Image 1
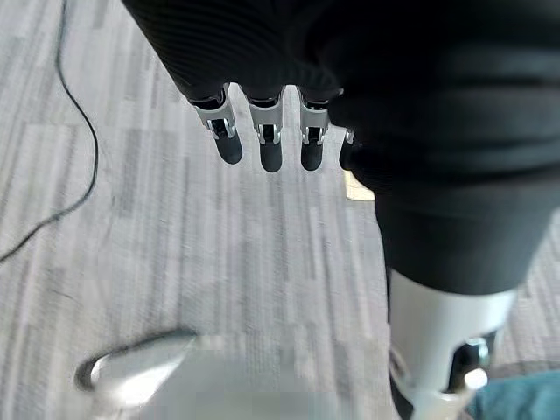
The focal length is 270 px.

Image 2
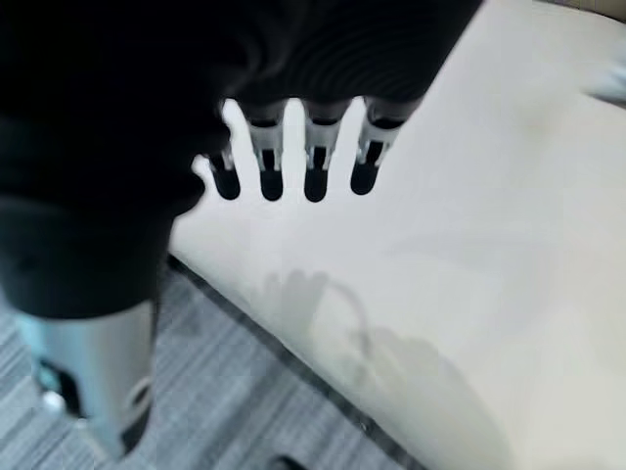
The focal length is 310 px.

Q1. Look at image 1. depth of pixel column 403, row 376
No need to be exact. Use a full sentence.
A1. Pixel column 403, row 376 sits 79 millimetres from the camera.

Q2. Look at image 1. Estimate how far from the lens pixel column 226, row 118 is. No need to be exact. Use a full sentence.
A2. The camera sees pixel column 226, row 118 at a depth of 144 millimetres.

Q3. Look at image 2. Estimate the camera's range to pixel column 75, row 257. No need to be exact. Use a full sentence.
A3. The distance between the lens and pixel column 75, row 257 is 54 millimetres.

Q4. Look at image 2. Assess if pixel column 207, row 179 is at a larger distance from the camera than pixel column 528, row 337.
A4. yep

